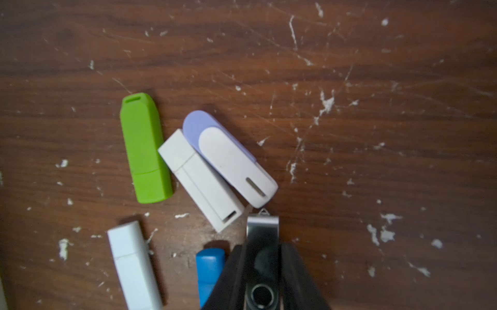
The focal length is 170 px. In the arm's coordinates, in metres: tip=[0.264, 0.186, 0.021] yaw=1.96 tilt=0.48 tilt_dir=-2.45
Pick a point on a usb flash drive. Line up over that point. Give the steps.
Usb flash drive: at (221, 150)
Spot straight below the gripper: (264, 256)
Offset right in the image ~ -0.023 m
Offset up in the image ~ 0.054 m
Image right, in the arm's axes = (cos(yaw), sin(yaw)) = (cos(1.96), sin(1.96)) = (-0.379, 0.925)
Image up, in the arm's axes = (-sin(yaw), cos(yaw)) = (-0.925, -0.379)
Move = offset right * image right + offset up * image up = -0.023 * (-0.379, 0.925) + 0.054 * (-0.925, -0.379) = (-0.041, -0.042) m
New position = tip + move = (0.264, 0.186) + (-0.041, -0.042) = (0.223, 0.144) m
Distance to move = sqrt((-0.041)**2 + (-0.042)**2) = 0.059 m
Lined up before moving (within 0.02 m)? 0.059 >= 0.02, so no
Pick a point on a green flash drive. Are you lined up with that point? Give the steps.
Green flash drive: at (140, 123)
Spot straight below the gripper: (264, 256)
Offset right in the image ~ -0.072 m
Offset up in the image ~ 0.069 m
Image right, in the arm's axes = (cos(yaw), sin(yaw)) = (cos(1.96), sin(1.96)) = (-0.379, 0.925)
Image up, in the arm's axes = (-sin(yaw), cos(yaw)) = (-0.925, -0.379)
Move = offset right * image right + offset up * image up = -0.072 * (-0.379, 0.925) + 0.069 * (-0.925, -0.379) = (-0.037, -0.093) m
New position = tip + move = (0.264, 0.186) + (-0.037, -0.093) = (0.227, 0.093) m
Distance to move = sqrt((-0.037)**2 + (-0.093)**2) = 0.100 m
Lined up (within 0.02 m)? 0.100 >= 0.02, so no
